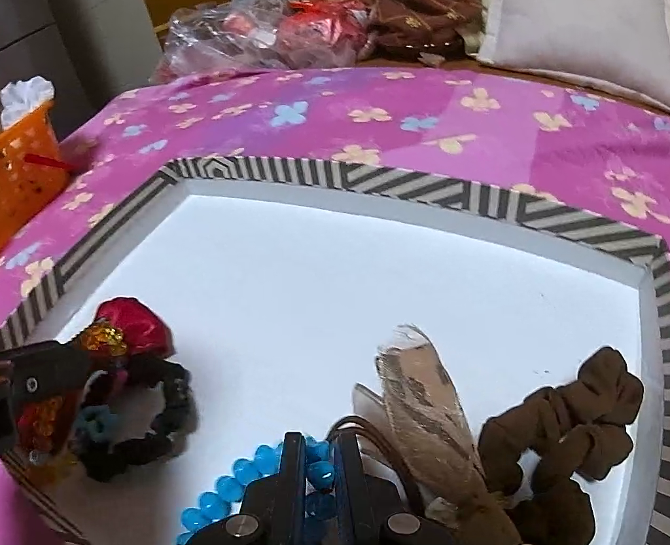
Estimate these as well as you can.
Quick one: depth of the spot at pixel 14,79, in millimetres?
815 mm
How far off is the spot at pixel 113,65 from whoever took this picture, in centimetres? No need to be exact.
125 cm
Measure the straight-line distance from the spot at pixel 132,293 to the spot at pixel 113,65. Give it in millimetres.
1501 mm
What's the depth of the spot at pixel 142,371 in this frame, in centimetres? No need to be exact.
17 cm
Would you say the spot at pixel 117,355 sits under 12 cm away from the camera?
no
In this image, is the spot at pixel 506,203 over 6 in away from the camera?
yes
